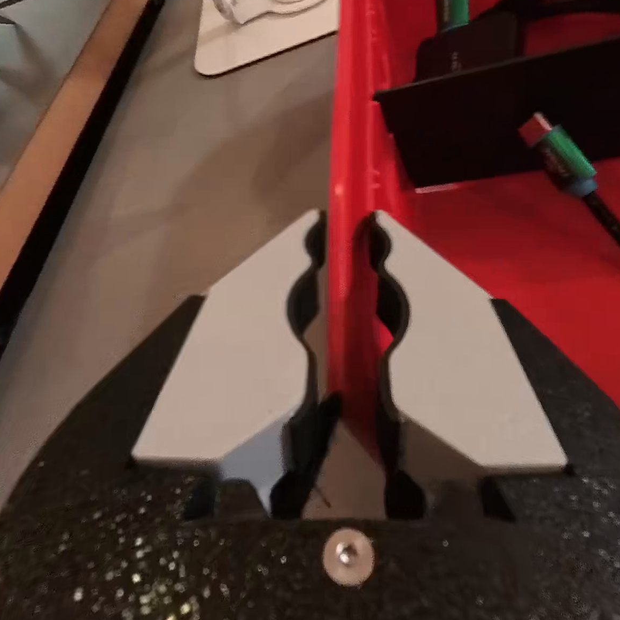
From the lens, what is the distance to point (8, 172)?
32.1 centimetres

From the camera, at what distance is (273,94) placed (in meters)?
0.330

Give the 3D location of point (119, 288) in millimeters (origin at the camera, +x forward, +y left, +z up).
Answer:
(302, 125, 19)

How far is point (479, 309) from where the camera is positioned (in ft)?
0.295

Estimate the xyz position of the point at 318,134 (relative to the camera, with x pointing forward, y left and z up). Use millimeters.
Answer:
(291, -8, 128)

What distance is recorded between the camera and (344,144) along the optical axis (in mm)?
142

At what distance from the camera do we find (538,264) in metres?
0.196

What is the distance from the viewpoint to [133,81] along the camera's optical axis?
41.6 cm

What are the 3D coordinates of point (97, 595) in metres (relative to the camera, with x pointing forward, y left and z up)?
(0.053, 0.022, -0.030)

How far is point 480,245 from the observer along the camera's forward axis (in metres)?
0.210

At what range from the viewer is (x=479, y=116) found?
0.578 feet

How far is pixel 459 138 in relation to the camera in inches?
7.50
